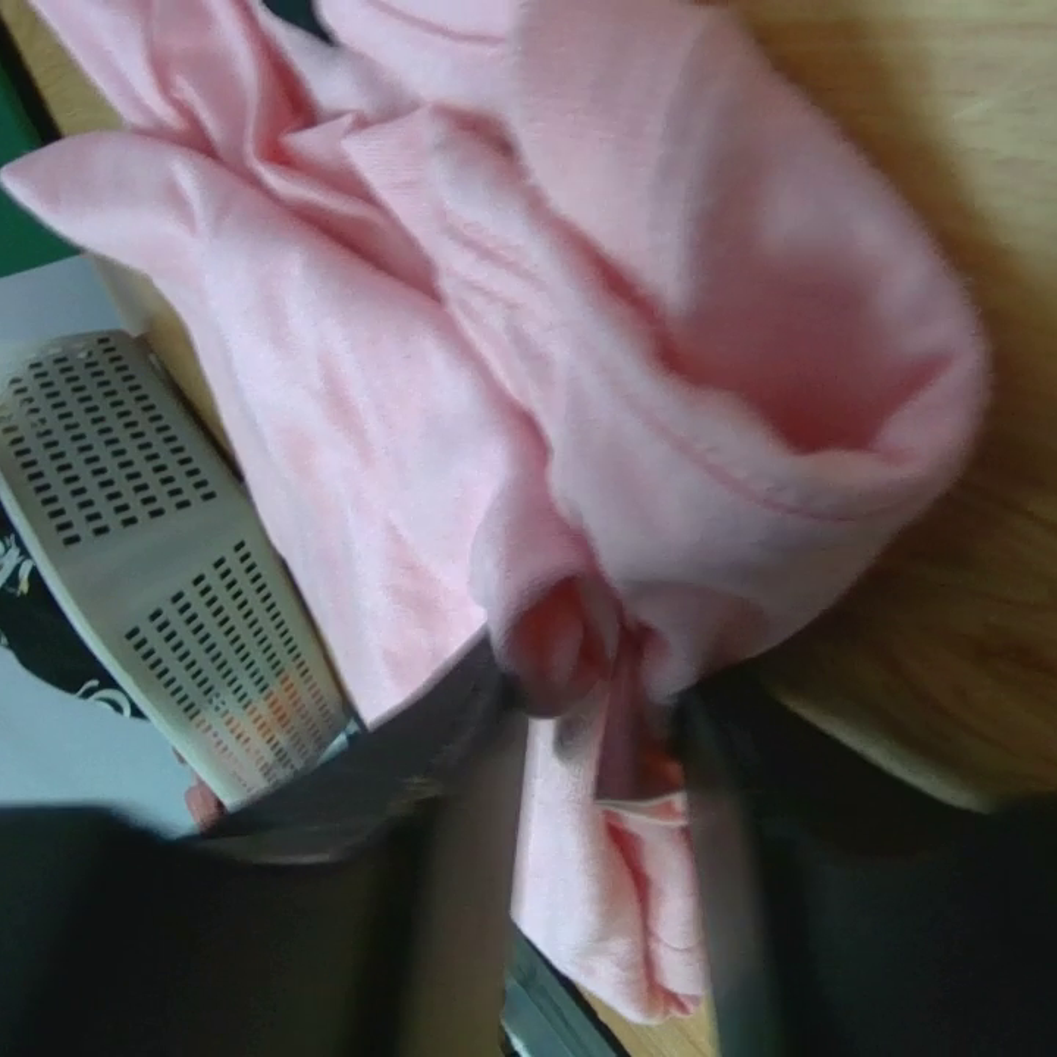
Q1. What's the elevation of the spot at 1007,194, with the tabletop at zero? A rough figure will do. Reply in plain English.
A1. Relative to the tabletop, the height of the spot at 1007,194 is 0.00 m.

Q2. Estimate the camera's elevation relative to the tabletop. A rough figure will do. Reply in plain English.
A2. The lens's height over the tabletop is 0.06 m.

